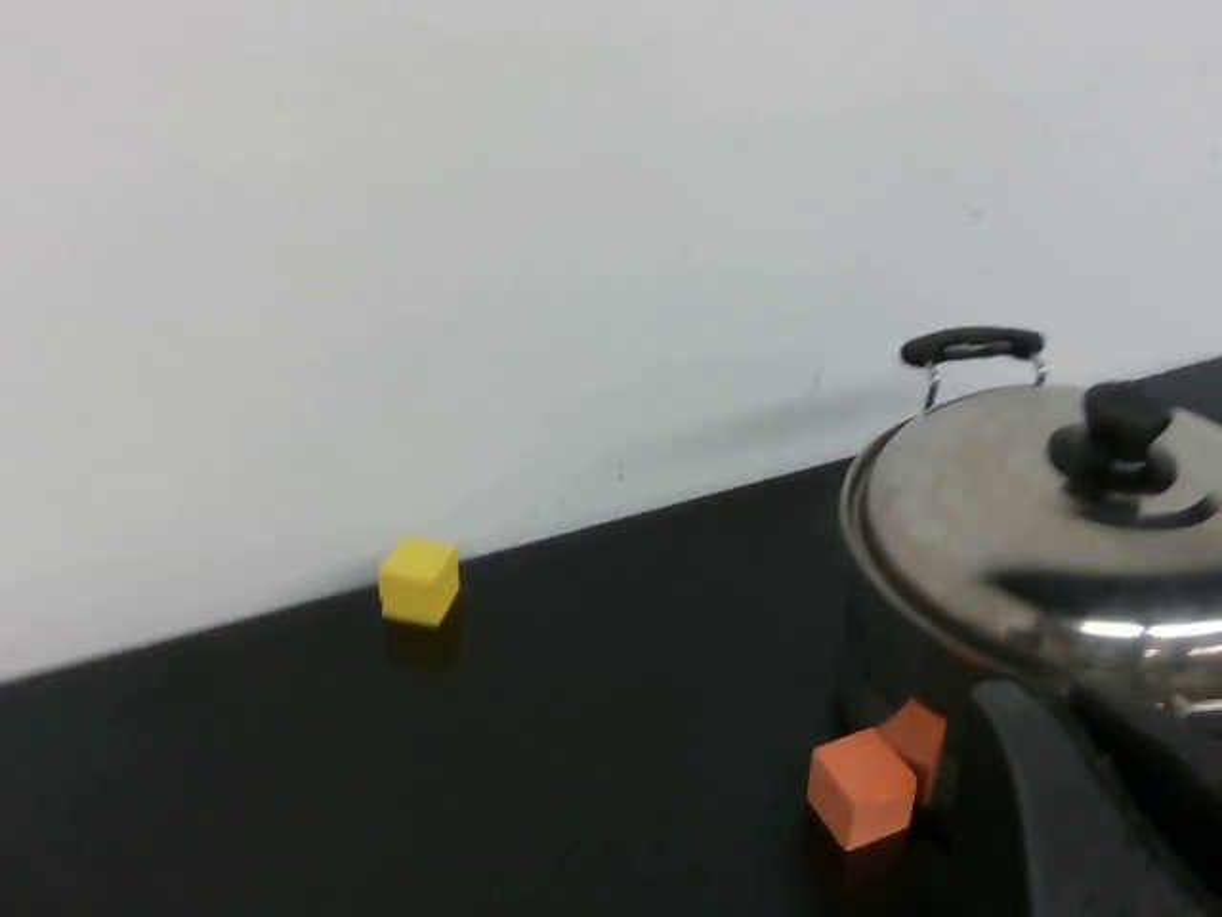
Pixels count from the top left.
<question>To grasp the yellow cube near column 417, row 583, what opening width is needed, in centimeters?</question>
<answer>5.0 centimeters.</answer>
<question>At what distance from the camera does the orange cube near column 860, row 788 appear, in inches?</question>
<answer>21.3 inches.</answer>
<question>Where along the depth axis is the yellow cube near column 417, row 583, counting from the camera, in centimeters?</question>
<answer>66.7 centimeters.</answer>
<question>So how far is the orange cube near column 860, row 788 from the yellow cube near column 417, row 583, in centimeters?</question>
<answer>27.4 centimeters.</answer>
